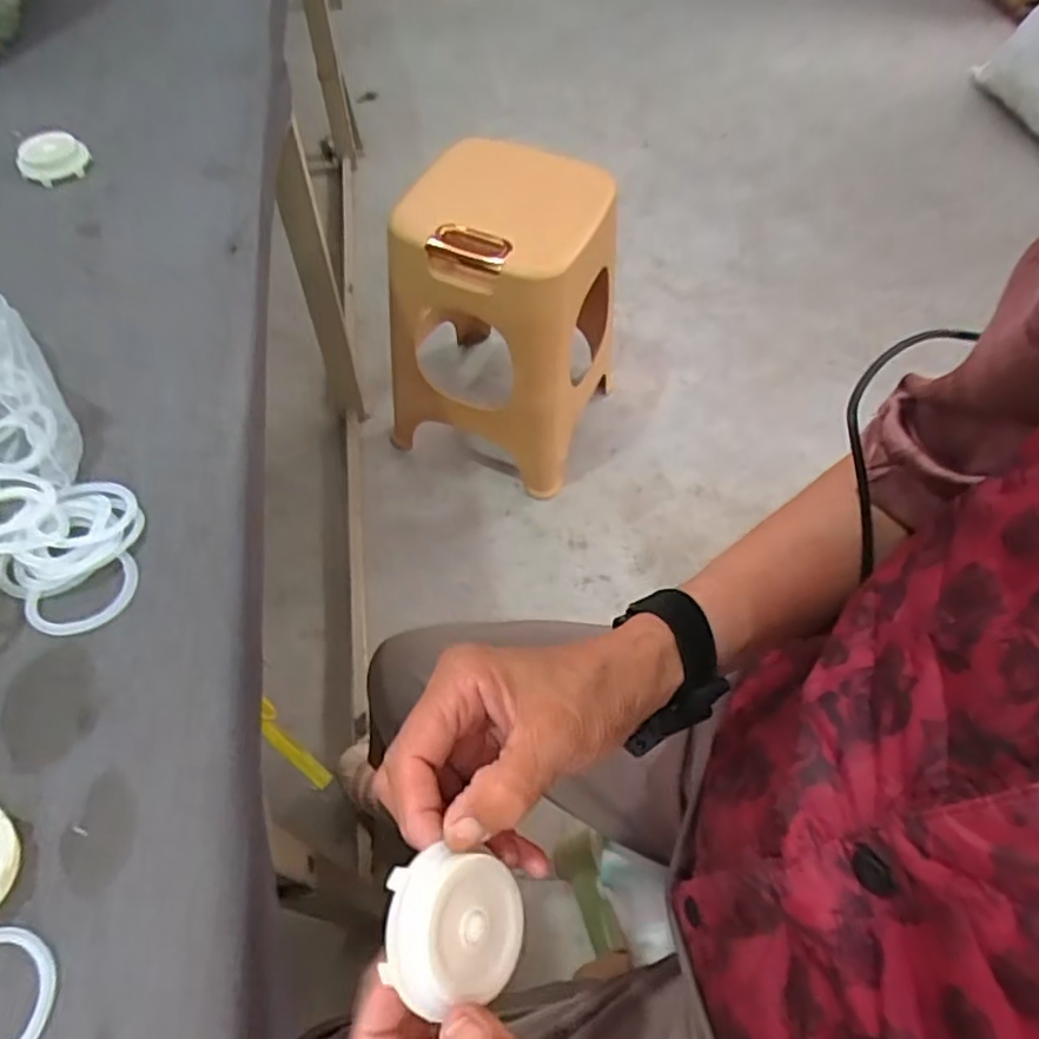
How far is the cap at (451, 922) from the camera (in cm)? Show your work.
Endpoints: (439, 842), (439, 1024)
True size: about 6.8 cm
Size in pixels = 1024 - 842 = 182 px
Focal length: about 690 px
Depth = focal length * true size / size in pixels = 690 * 6.8 / 182 = 25.8 cm
